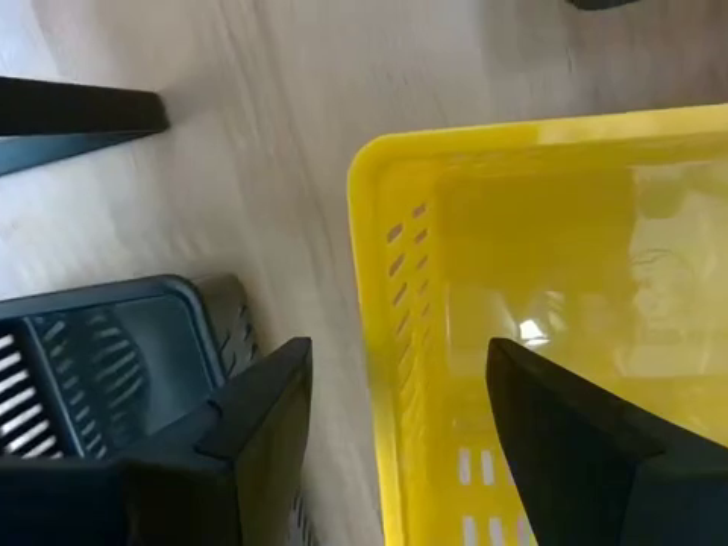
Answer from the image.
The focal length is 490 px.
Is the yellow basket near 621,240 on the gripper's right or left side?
Right.
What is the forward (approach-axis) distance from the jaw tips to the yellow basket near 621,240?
Roughly 36 millimeters.
